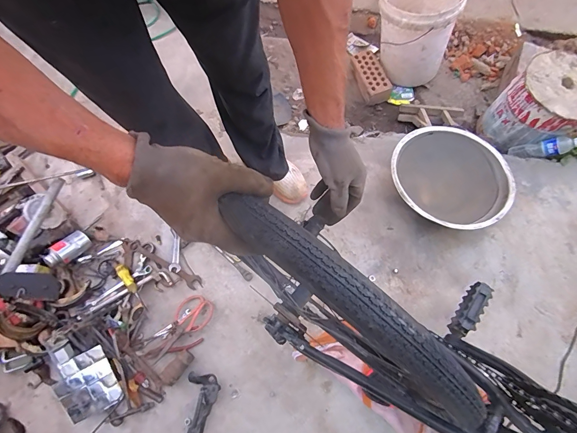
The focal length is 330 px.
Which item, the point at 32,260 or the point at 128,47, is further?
the point at 32,260

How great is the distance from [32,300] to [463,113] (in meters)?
1.667

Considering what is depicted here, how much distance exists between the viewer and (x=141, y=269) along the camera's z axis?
1.009 metres

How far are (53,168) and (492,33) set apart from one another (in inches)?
75.12

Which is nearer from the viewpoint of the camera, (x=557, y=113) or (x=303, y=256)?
(x=303, y=256)

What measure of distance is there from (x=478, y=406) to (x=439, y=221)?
66.7 centimetres

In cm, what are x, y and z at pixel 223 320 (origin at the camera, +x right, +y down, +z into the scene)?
(-18.8, 30.2, 96.7)

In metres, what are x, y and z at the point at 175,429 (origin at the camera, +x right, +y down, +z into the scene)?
(-0.290, 0.550, 0.862)

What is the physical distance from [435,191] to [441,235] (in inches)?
5.61

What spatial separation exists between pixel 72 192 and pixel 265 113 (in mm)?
726

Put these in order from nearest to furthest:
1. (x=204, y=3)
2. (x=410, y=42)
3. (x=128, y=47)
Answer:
(x=204, y=3)
(x=128, y=47)
(x=410, y=42)

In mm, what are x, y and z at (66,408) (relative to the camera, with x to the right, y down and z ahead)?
(-550, 477, 844)

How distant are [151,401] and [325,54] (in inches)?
36.66

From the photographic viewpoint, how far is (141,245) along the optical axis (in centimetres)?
103.2

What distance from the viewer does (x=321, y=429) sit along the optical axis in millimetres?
835

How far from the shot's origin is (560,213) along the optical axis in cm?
100.7

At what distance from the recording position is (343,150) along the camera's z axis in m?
0.452

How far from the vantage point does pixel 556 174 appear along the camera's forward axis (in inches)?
42.12

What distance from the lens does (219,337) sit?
94.8 cm

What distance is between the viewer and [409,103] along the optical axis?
4.650ft

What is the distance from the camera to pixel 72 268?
1006 millimetres

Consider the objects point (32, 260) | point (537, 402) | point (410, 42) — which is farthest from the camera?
point (410, 42)

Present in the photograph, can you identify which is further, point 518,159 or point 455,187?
point 518,159
